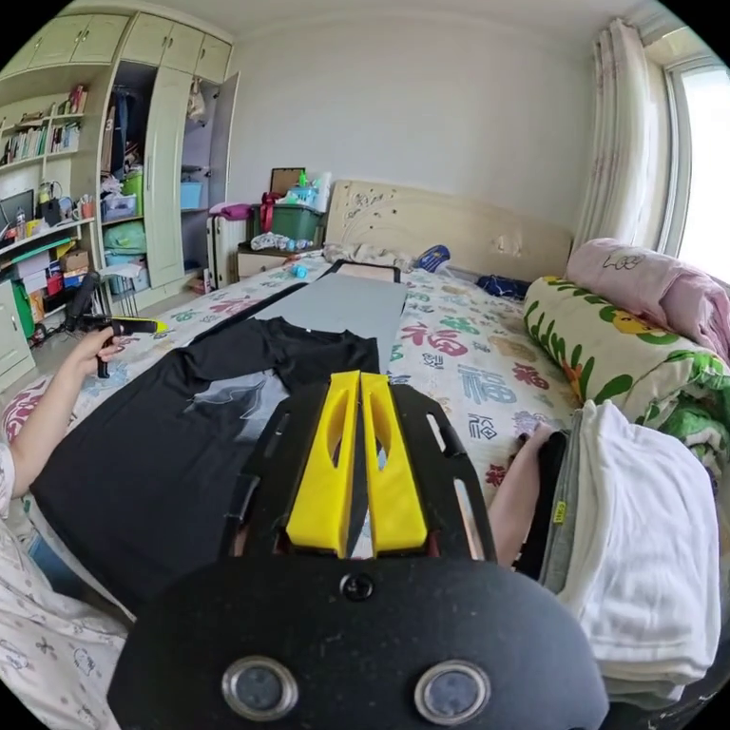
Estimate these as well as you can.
At what distance from the camera does pixel (x=477, y=444) appear?
44.4 centimetres
At what distance from the camera does pixel (x=572, y=340) appear?
66.6 centimetres
At what distance from the camera does pixel (x=177, y=238) appear?
210.2 centimetres
At what distance from the camera does pixel (x=534, y=536) appear?
23.5 centimetres
At what distance from the camera does pixel (x=141, y=304) appear?
194.3 centimetres
